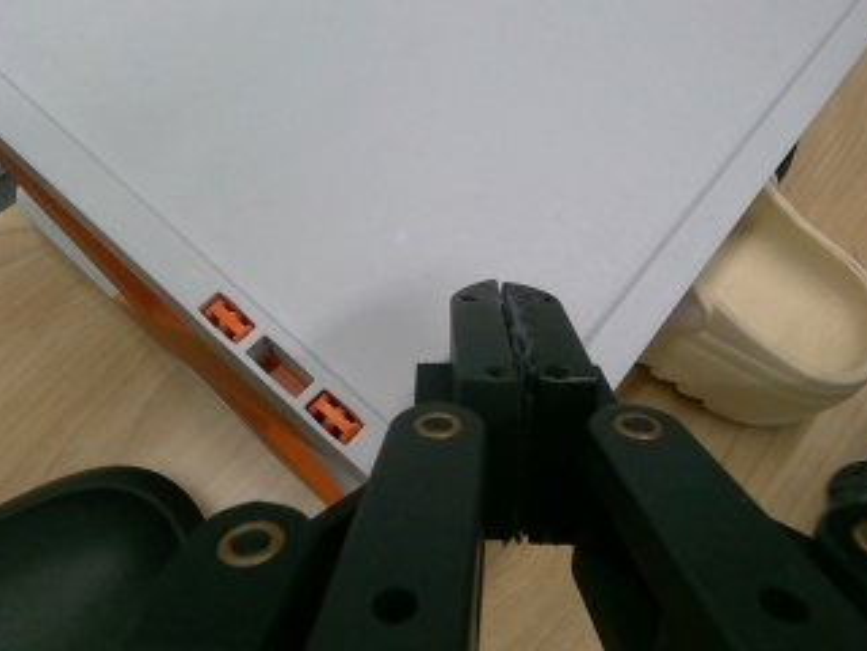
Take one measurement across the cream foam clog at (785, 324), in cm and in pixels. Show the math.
Physical size: about 9.0 cm
Edge pixels: (722, 413), (840, 250)
Size in pixels = sqrt((840 - 722)^2 + (413 - 250)^2) = 201 px
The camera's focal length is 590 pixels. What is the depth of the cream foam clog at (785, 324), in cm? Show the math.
Depth = focal length * physical size / size in pixels = 590 * 9.0 / 201 = 26.4 cm
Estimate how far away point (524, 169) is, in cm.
13.2
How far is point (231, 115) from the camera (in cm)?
12.6
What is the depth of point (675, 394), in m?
0.301
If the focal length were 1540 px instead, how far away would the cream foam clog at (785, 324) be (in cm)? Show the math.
Depth = focal length * physical size / size in pixels = 1540 * 9.0 / 201 = 69.0 cm
